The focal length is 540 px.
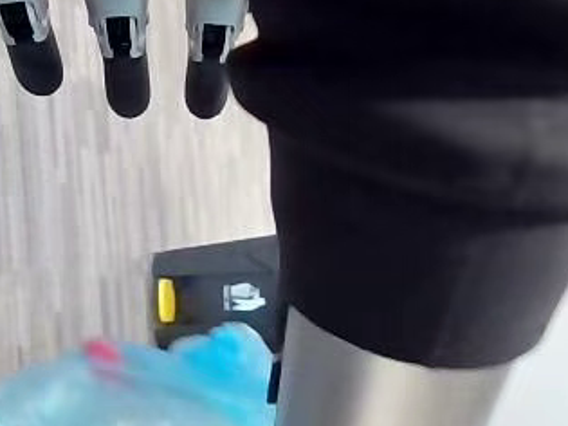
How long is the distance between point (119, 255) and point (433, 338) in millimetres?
1108

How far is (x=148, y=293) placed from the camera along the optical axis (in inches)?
47.87

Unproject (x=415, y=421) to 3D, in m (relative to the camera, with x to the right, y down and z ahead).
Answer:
(0.019, 0.030, 0.083)

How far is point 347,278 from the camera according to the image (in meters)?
0.075

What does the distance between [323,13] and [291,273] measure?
3.8 cm

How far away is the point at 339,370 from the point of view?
8.0cm

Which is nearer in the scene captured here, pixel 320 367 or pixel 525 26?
pixel 525 26

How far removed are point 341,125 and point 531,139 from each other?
20mm

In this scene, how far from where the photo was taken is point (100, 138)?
109.4 centimetres

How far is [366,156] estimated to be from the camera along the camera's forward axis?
0.063m

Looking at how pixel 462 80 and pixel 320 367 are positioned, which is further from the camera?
pixel 320 367

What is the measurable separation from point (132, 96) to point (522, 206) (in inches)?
5.63

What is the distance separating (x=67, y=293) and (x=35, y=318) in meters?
0.089

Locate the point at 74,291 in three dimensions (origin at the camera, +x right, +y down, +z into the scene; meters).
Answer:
(-0.385, 0.144, 0.974)

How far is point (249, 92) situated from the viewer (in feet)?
0.231

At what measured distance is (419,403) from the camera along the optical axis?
81mm

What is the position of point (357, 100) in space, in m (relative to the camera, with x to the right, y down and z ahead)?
(0.008, -0.013, 0.061)

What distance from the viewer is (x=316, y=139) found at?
0.065m

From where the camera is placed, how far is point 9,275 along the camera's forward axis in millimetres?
832
